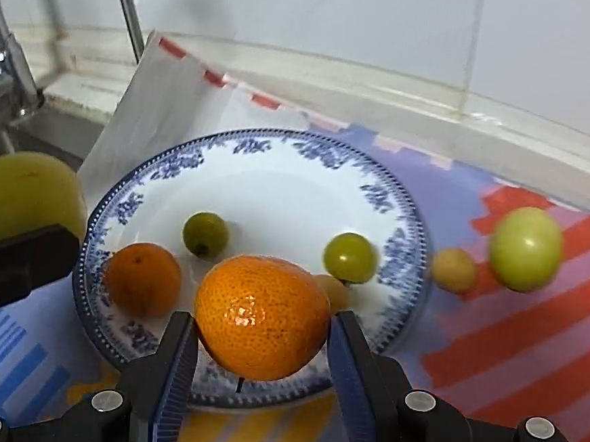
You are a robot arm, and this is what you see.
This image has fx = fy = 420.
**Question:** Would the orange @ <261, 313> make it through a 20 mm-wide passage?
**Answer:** No

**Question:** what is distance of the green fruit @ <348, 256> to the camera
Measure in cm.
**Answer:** 22.2 cm

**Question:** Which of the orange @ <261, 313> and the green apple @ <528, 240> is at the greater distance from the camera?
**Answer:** The green apple

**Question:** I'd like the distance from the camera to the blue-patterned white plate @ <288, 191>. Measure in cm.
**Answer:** 28.9 cm

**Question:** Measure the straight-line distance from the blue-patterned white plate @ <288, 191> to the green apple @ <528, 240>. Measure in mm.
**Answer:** 162 mm

